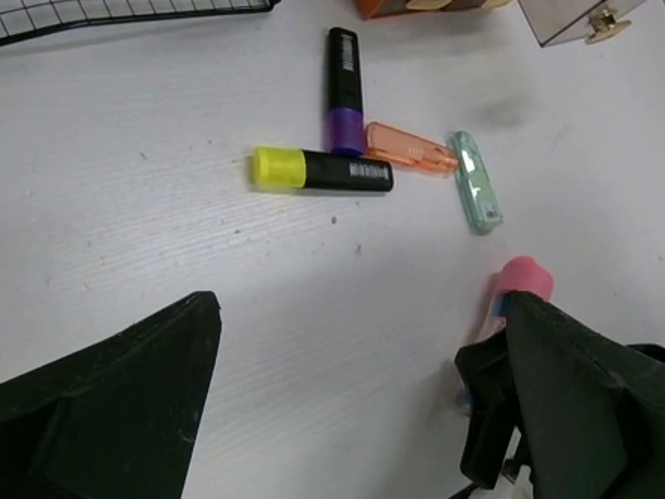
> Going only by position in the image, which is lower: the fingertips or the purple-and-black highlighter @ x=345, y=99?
the fingertips
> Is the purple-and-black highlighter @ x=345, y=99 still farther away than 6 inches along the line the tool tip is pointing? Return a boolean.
true
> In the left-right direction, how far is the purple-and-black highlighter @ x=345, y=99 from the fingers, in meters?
left: 0.020
